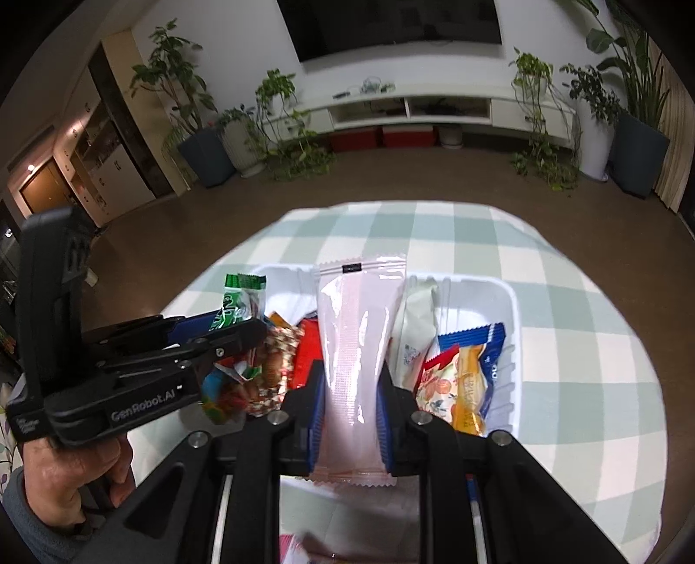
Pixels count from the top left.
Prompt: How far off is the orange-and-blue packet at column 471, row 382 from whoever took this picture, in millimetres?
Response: I'd estimate 148 mm.

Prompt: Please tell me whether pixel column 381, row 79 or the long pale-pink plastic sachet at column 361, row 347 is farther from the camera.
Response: Looks like pixel column 381, row 79.

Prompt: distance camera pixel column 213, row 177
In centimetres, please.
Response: Roughly 191.6 cm from the viewpoint.

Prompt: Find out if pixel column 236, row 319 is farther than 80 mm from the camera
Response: Yes.

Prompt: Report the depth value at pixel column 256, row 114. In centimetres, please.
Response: It's 151.6 cm away.

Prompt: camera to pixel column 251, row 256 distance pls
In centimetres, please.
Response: The camera is 35.0 cm from pixel column 251, row 256.

